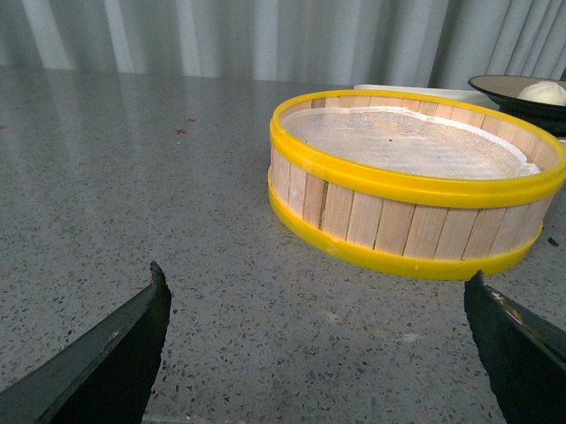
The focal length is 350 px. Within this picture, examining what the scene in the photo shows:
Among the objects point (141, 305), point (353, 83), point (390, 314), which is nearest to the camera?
point (141, 305)

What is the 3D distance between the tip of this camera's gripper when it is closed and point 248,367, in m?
0.08

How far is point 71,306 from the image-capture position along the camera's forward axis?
188mm

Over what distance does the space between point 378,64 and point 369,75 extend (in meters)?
0.03

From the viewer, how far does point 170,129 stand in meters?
0.44

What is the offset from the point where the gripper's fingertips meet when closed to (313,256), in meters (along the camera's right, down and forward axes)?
(0.012, 0.005, 0.133)

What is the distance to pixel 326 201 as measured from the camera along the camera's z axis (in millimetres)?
221

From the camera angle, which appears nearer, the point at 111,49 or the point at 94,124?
the point at 94,124

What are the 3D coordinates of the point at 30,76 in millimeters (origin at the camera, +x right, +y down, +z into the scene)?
(-497, -278, 689)

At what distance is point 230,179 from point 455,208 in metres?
0.20

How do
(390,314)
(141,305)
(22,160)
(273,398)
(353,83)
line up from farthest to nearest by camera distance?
(353,83), (22,160), (390,314), (273,398), (141,305)

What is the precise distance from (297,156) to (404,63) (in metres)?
0.59

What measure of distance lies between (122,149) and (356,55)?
50.8 centimetres

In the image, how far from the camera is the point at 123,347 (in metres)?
0.07

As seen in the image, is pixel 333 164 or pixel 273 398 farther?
pixel 333 164

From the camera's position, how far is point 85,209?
0.27m

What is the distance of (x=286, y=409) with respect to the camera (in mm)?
145

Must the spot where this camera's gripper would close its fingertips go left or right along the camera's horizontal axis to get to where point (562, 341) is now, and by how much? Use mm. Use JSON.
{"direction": "right", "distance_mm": 49}

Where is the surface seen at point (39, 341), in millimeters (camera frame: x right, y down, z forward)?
(-117, 60, 168)

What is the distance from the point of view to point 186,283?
0.21 metres

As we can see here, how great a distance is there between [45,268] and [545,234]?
35.2cm

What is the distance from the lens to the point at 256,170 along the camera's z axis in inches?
13.66

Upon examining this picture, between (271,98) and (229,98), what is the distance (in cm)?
7.5

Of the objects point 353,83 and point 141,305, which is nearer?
point 141,305

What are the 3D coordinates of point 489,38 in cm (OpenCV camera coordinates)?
(38.5, -33.3, 65.0)

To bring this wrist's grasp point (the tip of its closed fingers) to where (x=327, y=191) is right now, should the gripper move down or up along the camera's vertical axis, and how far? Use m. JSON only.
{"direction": "up", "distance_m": 0.037}

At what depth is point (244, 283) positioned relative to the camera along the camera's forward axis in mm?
209
